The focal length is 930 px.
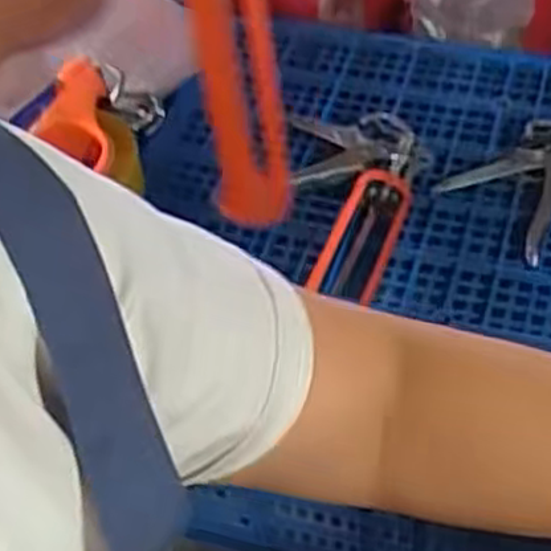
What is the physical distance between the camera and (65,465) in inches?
10.67

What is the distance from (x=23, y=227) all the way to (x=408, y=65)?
82.0 cm

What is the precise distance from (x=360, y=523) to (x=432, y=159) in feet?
1.234

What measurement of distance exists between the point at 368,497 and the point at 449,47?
0.737 metres

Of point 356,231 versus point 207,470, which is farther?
point 356,231

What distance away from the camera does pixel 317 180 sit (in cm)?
89.8

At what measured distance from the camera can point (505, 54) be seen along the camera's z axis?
1.007 meters

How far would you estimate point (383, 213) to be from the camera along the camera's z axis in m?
0.873

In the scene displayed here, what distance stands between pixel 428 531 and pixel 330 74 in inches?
19.71

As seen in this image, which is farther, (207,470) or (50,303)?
(207,470)

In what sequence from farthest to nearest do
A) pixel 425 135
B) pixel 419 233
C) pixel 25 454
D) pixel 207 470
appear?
pixel 425 135
pixel 419 233
pixel 207 470
pixel 25 454

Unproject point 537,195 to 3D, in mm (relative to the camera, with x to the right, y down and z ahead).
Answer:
(247, -76, 875)

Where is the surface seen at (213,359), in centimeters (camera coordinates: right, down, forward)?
(-2.0, 2.7, 30.4)

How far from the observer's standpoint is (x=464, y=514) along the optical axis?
15.41 inches

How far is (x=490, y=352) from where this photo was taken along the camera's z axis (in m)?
0.392

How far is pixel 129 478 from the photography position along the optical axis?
10.72 inches

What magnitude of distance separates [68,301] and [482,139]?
30.07 inches

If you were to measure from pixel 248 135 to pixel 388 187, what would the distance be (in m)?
0.170

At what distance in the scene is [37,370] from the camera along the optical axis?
256 mm

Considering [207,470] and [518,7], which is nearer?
[207,470]

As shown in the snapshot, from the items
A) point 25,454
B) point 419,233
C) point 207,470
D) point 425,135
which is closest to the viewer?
point 25,454

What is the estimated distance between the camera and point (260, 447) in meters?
0.336

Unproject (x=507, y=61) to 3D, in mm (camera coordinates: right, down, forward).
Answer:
(249, -229, 1000)
